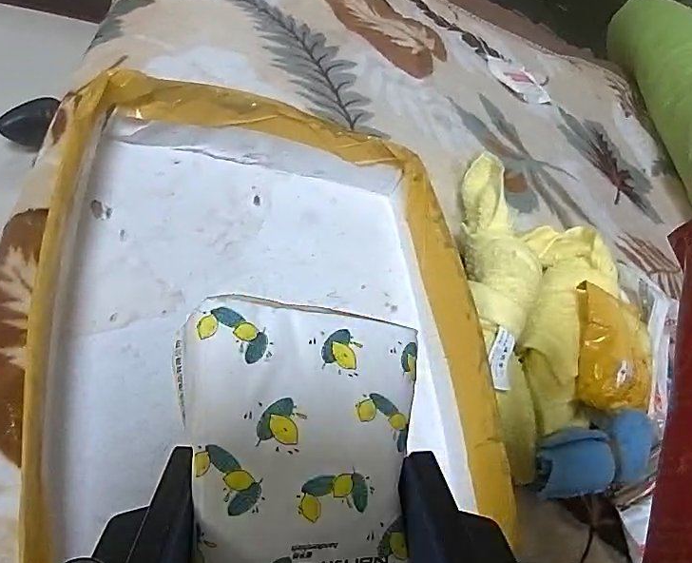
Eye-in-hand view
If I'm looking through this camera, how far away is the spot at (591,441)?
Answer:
27.8 centimetres
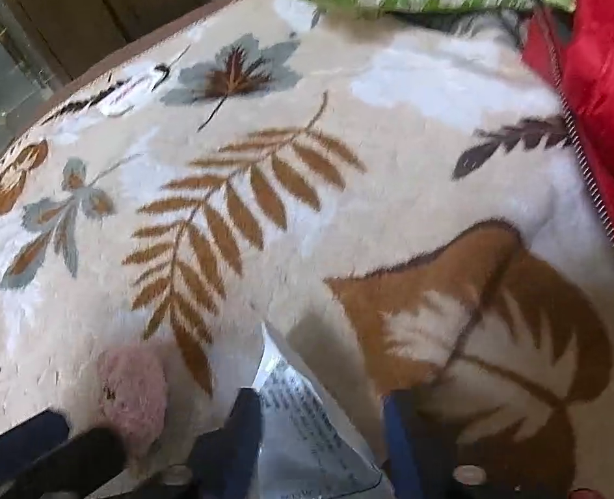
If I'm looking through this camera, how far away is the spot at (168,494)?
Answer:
6.5 centimetres
